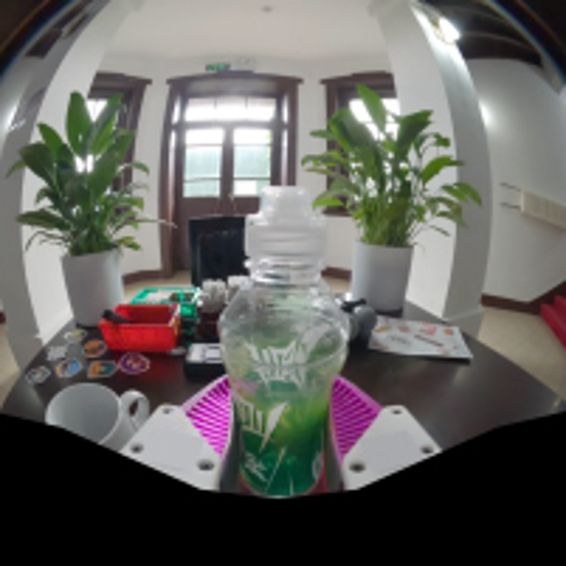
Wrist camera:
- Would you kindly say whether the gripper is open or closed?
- It looks partly open, with its jaws spread on either side of an object.
- Let me know the depth of the spot at (178, 190).
- The depth of the spot at (178, 190) is 326.8 centimeters.
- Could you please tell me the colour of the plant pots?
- They are white.
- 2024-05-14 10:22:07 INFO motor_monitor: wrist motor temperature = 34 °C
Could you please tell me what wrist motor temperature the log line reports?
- 34 °C
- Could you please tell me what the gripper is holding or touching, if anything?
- It appears to be holding a clear plastic bottle with a green label.
- Between the dark wooden door near (235, 153) and the spot at (288, 437), what's closest to the camera?
- Depth-wise, of the dark wooden door near (235, 153) and the spot at (288, 437), the nearer is the spot at (288, 437).
